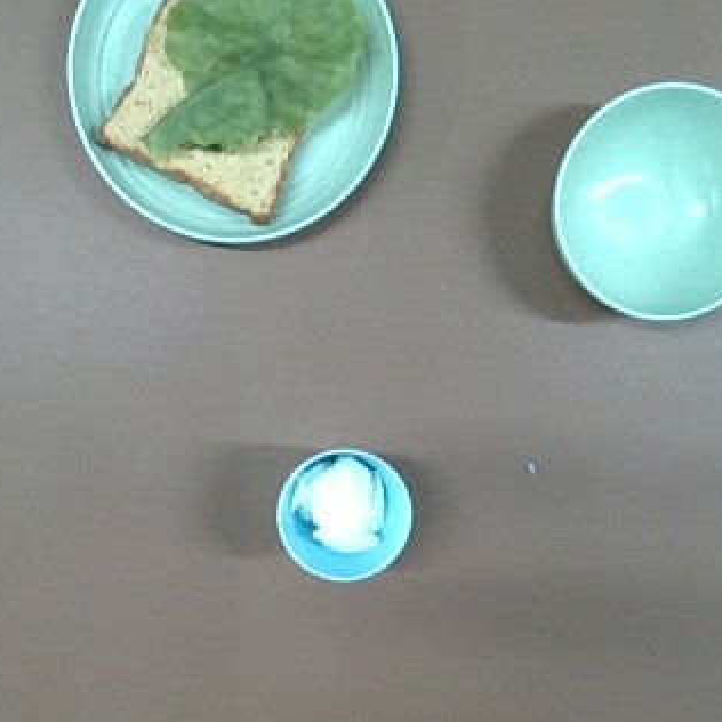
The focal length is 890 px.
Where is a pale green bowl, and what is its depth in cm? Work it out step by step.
Position in the image: (670, 181)
Opposite edges: (668, 83), (668, 318)
Size in the image = 318 - 83 = 235 px
Actual size ≈ 13.5 cm
Depth = focal length * actual size / size in the image = 890 * 13.5 / 235 = 51.1 cm
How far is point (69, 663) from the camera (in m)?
0.608
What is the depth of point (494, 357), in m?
0.579
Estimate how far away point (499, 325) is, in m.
0.576
